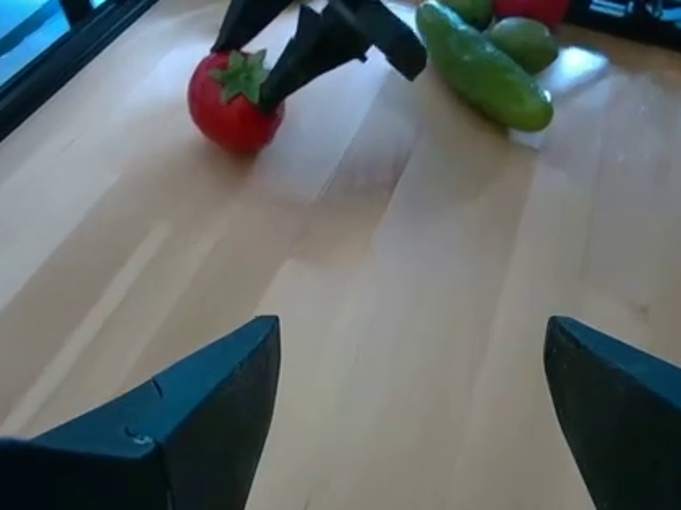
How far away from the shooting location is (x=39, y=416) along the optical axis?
29.4 cm

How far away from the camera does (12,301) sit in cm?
33.2

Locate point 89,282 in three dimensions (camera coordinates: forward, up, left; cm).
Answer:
(34.1, -1.8, 15.9)

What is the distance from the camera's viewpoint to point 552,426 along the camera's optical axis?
0.29 metres

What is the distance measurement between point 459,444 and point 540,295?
114mm

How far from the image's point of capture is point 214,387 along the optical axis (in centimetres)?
7.4

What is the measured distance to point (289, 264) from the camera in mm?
349

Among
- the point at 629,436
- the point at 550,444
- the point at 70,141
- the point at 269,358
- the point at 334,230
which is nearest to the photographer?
the point at 629,436

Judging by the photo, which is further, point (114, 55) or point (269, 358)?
point (114, 55)

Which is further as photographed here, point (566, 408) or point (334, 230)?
point (334, 230)

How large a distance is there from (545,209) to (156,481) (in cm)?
36.6

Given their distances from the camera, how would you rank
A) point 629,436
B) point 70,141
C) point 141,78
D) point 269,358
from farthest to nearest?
1. point 141,78
2. point 70,141
3. point 269,358
4. point 629,436

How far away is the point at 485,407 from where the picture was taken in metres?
0.30

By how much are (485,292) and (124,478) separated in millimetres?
308

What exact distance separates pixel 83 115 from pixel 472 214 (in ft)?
1.03

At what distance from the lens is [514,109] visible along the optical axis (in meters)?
0.40

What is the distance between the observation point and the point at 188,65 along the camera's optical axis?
0.46m

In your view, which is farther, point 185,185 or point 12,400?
point 185,185

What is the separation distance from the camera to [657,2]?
0.47 metres

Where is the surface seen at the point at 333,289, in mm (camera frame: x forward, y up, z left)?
(339, -22, 4)

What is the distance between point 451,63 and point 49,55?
332mm

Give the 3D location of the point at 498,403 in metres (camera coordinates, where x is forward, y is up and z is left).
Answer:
(0.297, -0.086, -0.091)

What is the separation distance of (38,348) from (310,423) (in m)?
0.17
